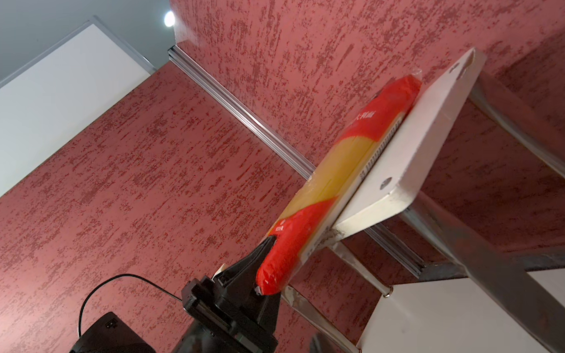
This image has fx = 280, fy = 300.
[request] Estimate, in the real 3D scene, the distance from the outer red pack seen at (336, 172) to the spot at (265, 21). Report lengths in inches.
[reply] 16.1
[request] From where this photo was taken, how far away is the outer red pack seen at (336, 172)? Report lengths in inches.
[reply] 11.8
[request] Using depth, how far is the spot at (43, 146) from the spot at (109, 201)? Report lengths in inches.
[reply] 9.6
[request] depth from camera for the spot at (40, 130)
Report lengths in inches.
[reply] 28.0
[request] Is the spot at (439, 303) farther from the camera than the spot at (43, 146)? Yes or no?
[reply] No
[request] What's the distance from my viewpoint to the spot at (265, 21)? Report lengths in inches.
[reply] 22.7
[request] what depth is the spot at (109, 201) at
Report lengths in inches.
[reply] 26.9
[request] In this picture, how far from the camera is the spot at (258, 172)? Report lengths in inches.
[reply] 32.3
